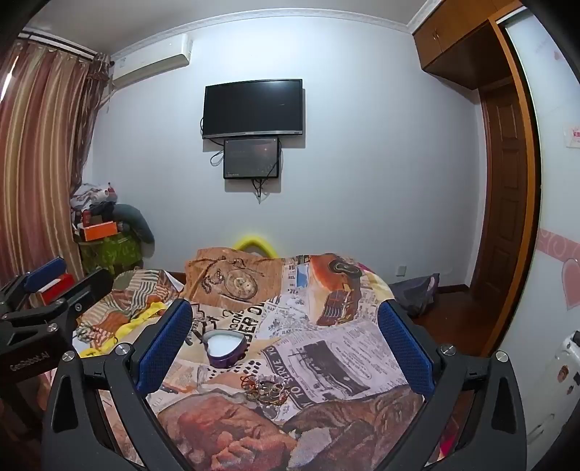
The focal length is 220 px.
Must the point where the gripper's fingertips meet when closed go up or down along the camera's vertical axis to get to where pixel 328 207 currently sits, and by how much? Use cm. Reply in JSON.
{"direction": "up", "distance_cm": 26.5}

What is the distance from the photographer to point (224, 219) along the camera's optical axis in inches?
64.95

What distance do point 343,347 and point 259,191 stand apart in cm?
131.9

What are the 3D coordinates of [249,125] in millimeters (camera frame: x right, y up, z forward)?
(-230, 791, 1400)

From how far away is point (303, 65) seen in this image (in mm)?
1321

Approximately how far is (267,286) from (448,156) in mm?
1792

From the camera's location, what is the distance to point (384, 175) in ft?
4.925

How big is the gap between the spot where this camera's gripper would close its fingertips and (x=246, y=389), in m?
0.280

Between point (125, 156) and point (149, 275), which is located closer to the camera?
point (149, 275)

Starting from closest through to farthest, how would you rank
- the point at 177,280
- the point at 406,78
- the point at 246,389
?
the point at 246,389 → the point at 177,280 → the point at 406,78

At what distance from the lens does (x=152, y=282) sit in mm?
1074

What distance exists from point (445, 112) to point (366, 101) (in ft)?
2.539

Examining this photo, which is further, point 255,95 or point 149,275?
point 255,95

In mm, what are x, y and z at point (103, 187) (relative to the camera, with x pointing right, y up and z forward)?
(-1607, 470, 1501)

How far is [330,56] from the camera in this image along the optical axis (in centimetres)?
128.1

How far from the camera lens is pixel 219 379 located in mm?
323

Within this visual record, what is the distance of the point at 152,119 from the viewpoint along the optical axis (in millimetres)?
1468

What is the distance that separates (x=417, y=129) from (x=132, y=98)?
98.35 inches

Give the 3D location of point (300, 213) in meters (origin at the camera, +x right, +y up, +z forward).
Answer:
(0.132, 0.184, 1.610)

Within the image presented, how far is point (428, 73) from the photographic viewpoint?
1.227m

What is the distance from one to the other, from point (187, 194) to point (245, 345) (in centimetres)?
145.0

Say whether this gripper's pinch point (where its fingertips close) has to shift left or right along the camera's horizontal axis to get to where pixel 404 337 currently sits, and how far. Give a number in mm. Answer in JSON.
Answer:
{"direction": "right", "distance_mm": 55}

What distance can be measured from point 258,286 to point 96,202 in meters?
1.521

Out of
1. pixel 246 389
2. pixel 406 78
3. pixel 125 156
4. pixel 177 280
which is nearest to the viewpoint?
pixel 246 389

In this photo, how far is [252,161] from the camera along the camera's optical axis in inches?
57.47

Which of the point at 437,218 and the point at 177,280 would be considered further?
the point at 437,218

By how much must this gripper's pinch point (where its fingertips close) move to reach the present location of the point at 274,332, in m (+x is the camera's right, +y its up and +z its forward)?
(-0.020, -0.190, 0.381)
